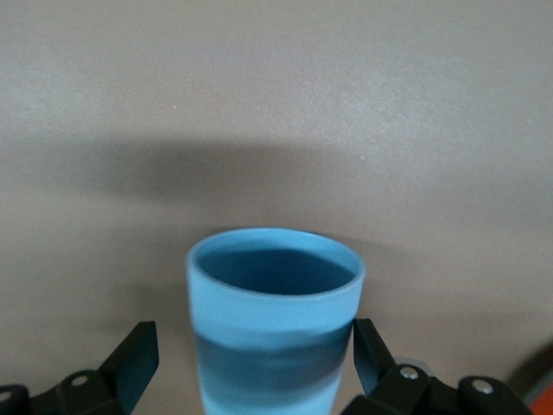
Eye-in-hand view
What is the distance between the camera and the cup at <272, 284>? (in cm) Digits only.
18.0

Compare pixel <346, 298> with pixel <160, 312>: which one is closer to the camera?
pixel <346, 298>

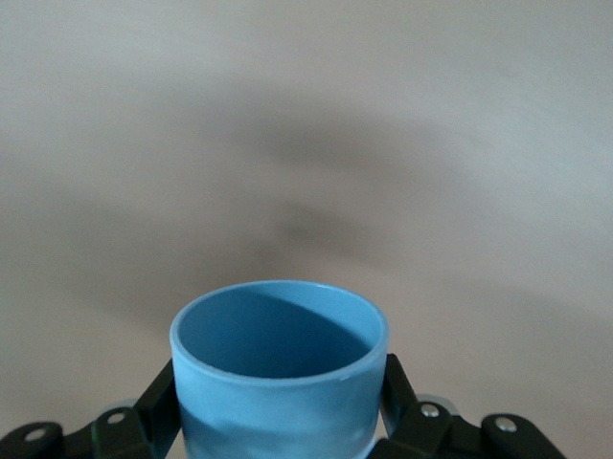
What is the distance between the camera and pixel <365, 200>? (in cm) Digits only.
29.4

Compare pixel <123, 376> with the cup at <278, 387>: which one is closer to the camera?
cup at <278, 387>

